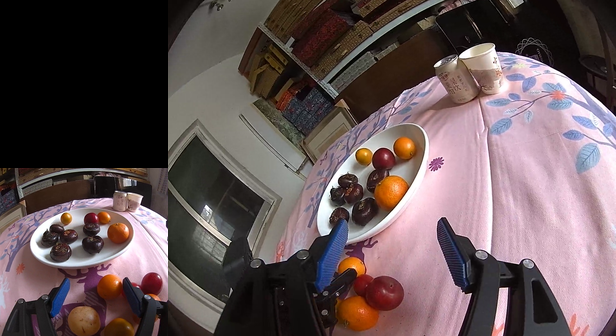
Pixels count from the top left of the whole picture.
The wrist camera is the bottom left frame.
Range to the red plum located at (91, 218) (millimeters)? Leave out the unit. 225
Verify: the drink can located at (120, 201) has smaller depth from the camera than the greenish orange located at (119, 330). no
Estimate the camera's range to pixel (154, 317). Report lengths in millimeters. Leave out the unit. 37
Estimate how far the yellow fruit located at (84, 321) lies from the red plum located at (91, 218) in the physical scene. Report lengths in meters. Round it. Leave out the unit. 0.22
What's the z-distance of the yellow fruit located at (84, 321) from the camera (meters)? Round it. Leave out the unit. 0.08
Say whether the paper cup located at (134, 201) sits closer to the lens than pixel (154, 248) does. no
